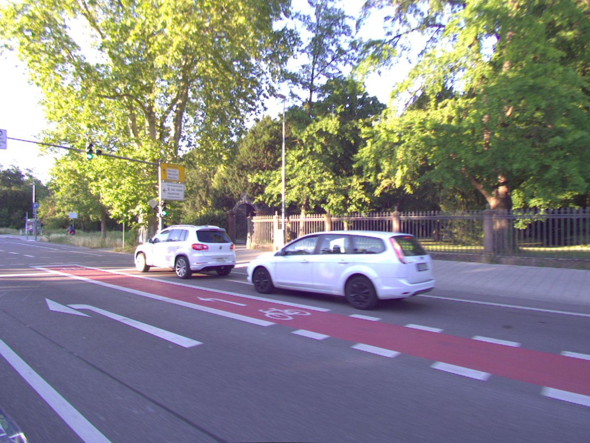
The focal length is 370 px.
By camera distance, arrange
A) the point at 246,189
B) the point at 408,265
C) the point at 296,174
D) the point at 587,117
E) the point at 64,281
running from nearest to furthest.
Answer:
1. the point at 408,265
2. the point at 64,281
3. the point at 587,117
4. the point at 296,174
5. the point at 246,189

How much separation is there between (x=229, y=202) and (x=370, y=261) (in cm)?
3797

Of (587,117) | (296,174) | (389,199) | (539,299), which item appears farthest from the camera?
(389,199)

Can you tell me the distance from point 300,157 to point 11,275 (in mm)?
16105

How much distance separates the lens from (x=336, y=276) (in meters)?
7.33

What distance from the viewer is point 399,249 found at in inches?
268

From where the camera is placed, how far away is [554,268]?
41.7 feet

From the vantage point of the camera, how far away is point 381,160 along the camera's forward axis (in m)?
16.2

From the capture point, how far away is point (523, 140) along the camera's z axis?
44.2 ft

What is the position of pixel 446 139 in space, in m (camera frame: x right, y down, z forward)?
(5.73, -3.02, 14.24)

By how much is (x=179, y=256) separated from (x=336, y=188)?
12142 millimetres

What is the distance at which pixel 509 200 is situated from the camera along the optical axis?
54.4 feet

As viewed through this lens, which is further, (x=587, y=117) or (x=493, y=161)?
(x=587, y=117)

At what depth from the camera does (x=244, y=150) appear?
4327cm

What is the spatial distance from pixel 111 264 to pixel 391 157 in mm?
13262

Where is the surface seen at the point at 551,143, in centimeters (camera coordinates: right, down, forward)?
(934, -278, 1389)

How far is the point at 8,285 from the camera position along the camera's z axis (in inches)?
362

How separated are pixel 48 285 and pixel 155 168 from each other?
17.0m

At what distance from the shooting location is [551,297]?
29.7 ft

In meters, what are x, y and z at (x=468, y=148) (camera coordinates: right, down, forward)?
(6.27, -2.58, 13.66)

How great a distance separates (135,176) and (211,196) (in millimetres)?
21761

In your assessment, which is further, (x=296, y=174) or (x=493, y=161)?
(x=296, y=174)

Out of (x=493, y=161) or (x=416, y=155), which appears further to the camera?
(x=416, y=155)
